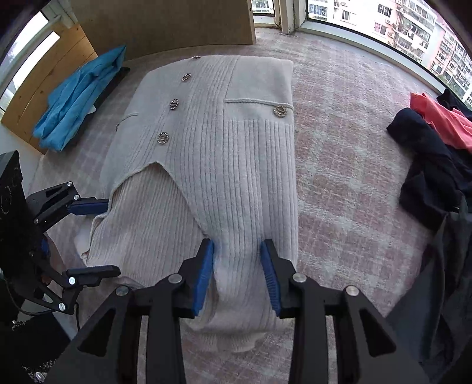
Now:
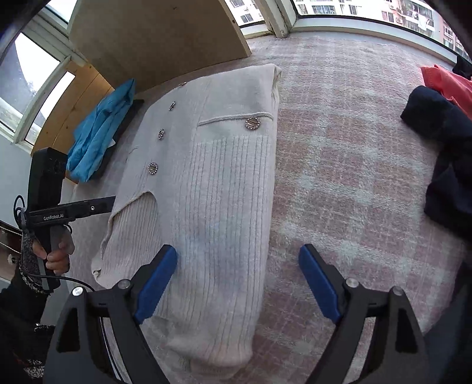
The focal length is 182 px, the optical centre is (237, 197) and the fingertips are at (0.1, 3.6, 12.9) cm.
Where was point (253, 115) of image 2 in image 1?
[281, 105]
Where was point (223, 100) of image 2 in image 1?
[250, 83]
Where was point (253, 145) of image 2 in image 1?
[282, 131]
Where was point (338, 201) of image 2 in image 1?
[336, 185]
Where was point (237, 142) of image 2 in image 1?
[268, 125]
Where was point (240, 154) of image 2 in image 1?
[273, 137]
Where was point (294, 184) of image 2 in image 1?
[300, 167]
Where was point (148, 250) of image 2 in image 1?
[151, 226]
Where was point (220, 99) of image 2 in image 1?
[247, 81]
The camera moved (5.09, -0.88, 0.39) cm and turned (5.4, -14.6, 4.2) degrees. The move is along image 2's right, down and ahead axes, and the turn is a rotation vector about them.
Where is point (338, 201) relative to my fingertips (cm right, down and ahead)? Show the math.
In image 1: (336, 185)
Lens distortion: too large to triangulate
Depth by eye ≈ 11.6 cm
Right of the camera ≈ 7.3 cm
Down from the camera ≈ 0.3 cm
From the fingertips = (right, down, depth) - fingertips = (7.3, 0.3, 11.6) - (0.1, 3.6, 12.9) = (7.2, -3.3, -1.3) cm
Between the fingers? no
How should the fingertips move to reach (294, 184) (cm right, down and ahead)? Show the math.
In image 1: (300, 167)
Lens distortion: small
With the camera's turn undone = (300, 167) rotated by (-5.4, 14.6, -4.2) degrees = (355, 175)
Disparity in x = 355 - 294 = 61 px
Pixels from centre = 355 - 237 = 118 px
Depth = (focal length * move right - pixels from centre * move ahead) / disparity = (182 * 5.09 - 118 * 0.39) / 61 = (926.38 - 46.02) / 61 = 880.36 / 61 = 14.4 cm
Right of the camera ≈ 4.7 cm
Down from the camera ≈ -1.1 cm
From the fingertips = (right, down, depth) - fingertips = (4.7, -1.1, 14.4) - (0.1, 3.6, 12.9) = (4.6, -4.7, 1.5) cm
Between the fingers? no
